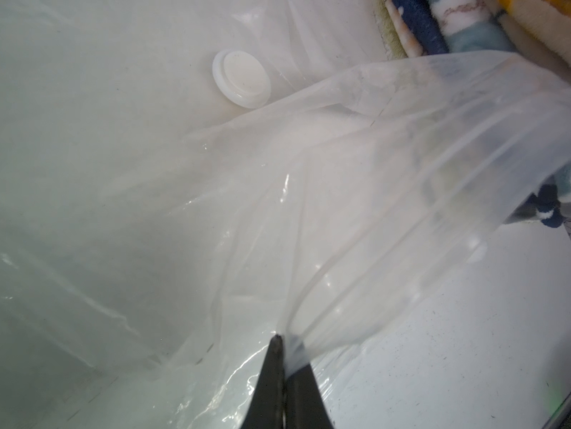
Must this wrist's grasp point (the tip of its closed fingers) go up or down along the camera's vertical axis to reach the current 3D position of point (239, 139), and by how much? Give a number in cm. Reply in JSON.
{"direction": "up", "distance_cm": 11.0}

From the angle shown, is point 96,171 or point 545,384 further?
point 545,384

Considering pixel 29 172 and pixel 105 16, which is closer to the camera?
pixel 29 172

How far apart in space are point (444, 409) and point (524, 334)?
17.7 cm

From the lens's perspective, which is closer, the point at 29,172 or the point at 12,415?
the point at 12,415

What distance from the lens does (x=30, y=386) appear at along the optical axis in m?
0.127

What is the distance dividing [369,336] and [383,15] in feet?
1.338

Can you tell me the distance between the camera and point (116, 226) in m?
0.159

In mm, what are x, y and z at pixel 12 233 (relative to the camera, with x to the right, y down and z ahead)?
(-155, 10, 139)

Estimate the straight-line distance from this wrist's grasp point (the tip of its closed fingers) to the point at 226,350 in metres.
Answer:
0.090

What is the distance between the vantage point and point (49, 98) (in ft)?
0.531

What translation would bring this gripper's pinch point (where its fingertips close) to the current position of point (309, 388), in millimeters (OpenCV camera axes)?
(5, -3, -27)

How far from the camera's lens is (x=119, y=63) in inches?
7.30

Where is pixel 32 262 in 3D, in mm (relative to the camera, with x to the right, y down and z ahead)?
(-144, 25, 139)

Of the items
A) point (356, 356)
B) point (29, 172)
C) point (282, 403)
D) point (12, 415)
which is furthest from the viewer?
point (356, 356)

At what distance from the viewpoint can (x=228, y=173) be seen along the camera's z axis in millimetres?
197

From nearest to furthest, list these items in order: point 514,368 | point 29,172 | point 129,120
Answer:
point 29,172, point 129,120, point 514,368

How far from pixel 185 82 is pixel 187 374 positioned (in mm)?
206

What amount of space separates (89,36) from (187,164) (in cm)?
11.5

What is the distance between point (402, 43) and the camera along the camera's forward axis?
32.8 centimetres

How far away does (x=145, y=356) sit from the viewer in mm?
149

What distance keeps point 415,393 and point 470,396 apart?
0.260 ft

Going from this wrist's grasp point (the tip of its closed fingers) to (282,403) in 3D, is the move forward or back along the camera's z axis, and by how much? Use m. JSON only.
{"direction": "back", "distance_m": 0.031}

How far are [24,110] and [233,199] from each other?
0.141 m

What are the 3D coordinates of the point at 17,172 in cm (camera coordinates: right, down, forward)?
(-16.1, -2.4, 14.6)

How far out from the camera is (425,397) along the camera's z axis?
8.84 inches

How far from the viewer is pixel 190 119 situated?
0.641ft
